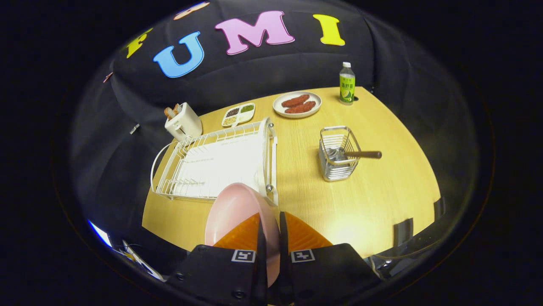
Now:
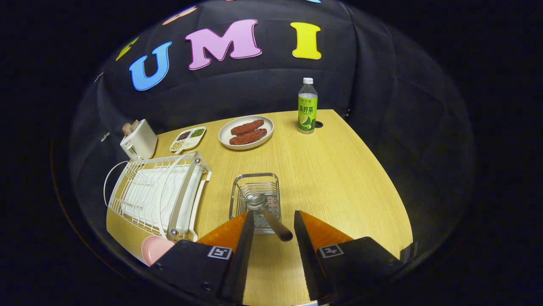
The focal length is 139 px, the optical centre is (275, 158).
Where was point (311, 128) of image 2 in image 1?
[351, 101]
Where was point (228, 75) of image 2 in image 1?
[265, 59]
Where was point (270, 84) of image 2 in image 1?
[305, 65]
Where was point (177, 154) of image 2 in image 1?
[234, 127]
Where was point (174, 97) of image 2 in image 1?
[214, 80]
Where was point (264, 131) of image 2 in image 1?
[313, 102]
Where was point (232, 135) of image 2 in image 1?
[284, 107]
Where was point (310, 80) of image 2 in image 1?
[349, 64]
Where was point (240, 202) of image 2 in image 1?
[320, 151]
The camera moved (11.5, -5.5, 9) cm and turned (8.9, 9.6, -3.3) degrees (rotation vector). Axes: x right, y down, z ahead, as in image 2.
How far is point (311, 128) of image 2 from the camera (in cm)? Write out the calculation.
Match in image 1: (351, 101)
Lens distortion: too large to triangulate
Estimated depth ≈ 44.0 cm
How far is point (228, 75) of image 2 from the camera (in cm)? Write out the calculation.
Match in image 1: (265, 59)
Lens distortion: too large to triangulate
Estimated depth ≈ 51.8 cm
